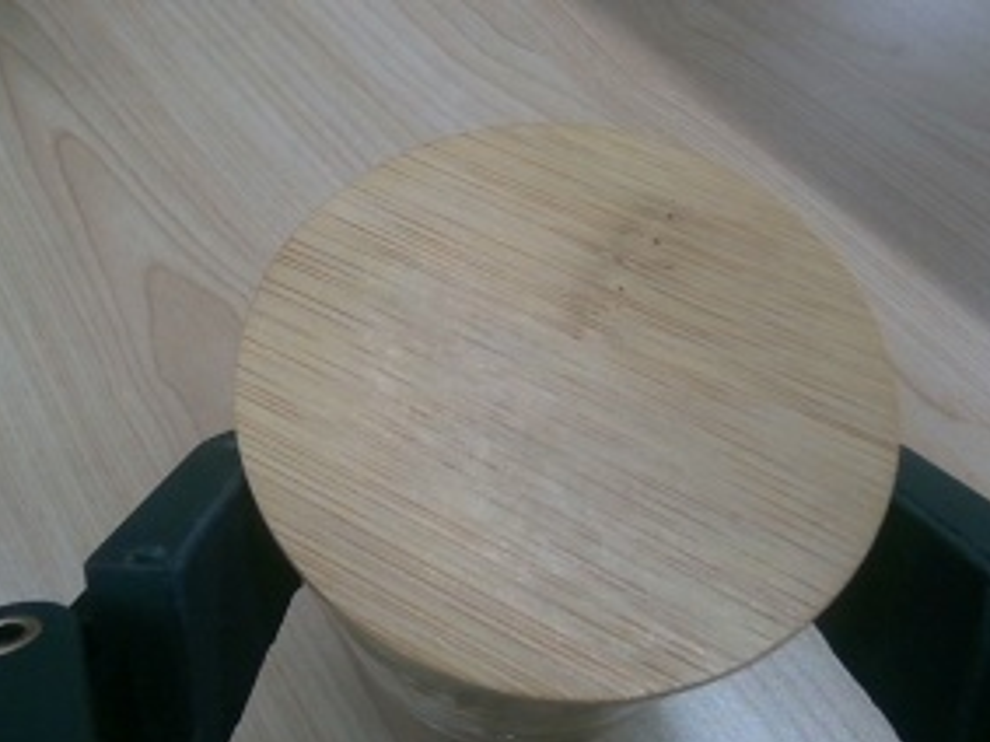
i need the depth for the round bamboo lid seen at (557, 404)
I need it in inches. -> Approx. 3.0 inches
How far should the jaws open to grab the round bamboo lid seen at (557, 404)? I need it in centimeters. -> Approx. 6.7 centimeters
